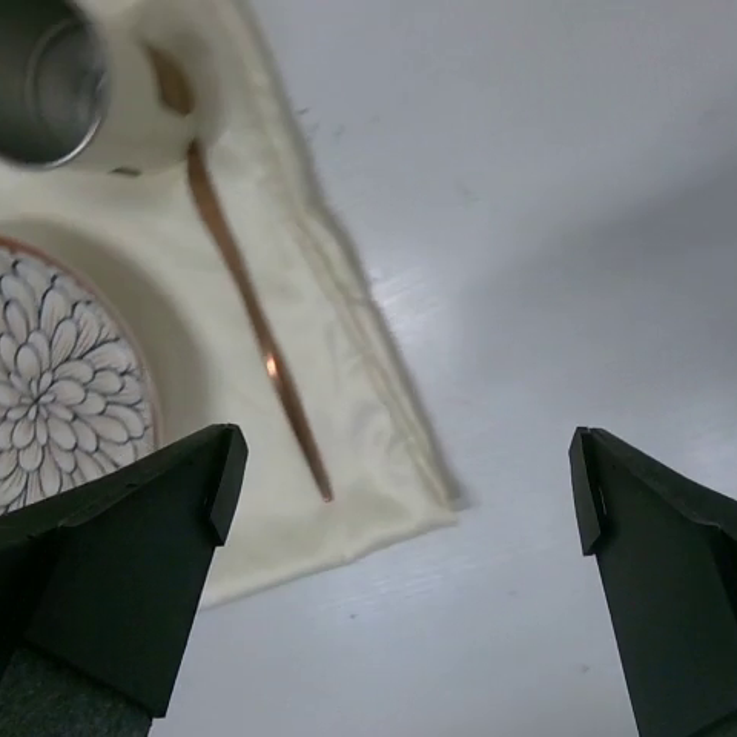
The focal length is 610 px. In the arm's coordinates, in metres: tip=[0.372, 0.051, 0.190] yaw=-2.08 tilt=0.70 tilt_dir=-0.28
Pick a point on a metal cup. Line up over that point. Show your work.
Metal cup: pixel (54, 88)
Going straight down, the gripper lands at: (481, 337)
Gap right in the image ≈ -0.190 m
Gap up in the image ≈ 0.118 m
Image right, in the arm's axes = (cos(yaw), sin(yaw)) = (cos(-2.08), sin(-2.08)) = (-0.487, -0.873)
Image up, in the arm's axes = (-sin(yaw), cos(yaw)) = (0.873, -0.487)
Move = gap right · image right + gap up · image up = -0.190 · (-0.487, -0.873) + 0.118 · (0.873, -0.487) = (0.196, 0.108) m
Goal = tip + move = (0.372, 0.051) + (0.196, 0.108) = (0.568, 0.159) m
Distance to move = √(0.196² + 0.108²) = 0.224 m
Lined up before moving (within 0.02 m)? 0.224 ≥ 0.02, so no
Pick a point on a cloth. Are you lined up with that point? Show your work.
Cloth: pixel (132, 237)
Going straight down, the gripper lands at: (481, 337)
Gap right in the image ≈ -0.195 m
Gap up in the image ≈ 0.052 m
Image right, in the arm's axes = (cos(yaw), sin(yaw)) = (cos(-2.08), sin(-2.08)) = (-0.487, -0.873)
Image up, in the arm's axes = (-sin(yaw), cos(yaw)) = (0.873, -0.487)
Move = gap right · image right + gap up · image up = -0.195 · (-0.487, -0.873) + 0.052 · (0.873, -0.487) = (0.140, 0.145) m
Goal = tip + move = (0.372, 0.051) + (0.140, 0.145) = (0.512, 0.196) m
Distance to move = √(0.140² + 0.145²) = 0.202 m
Lined up (within 0.02 m)? 0.202 ≥ 0.02, so no
